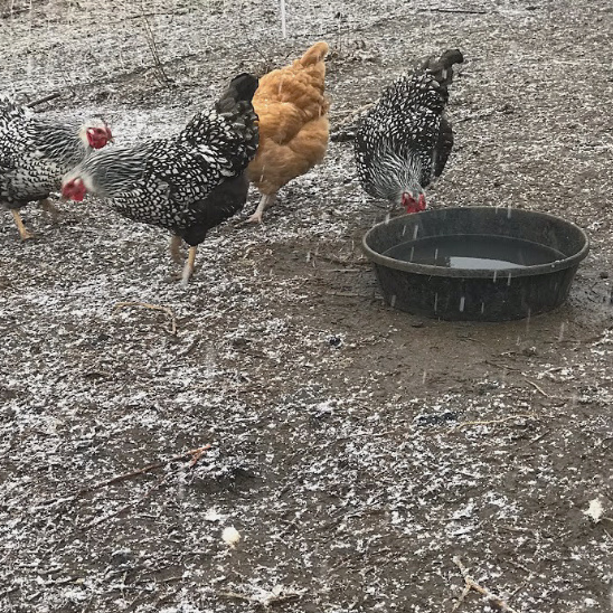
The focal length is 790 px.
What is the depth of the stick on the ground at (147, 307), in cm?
422.3
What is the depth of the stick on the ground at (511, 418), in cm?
315.8
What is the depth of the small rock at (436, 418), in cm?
321.3
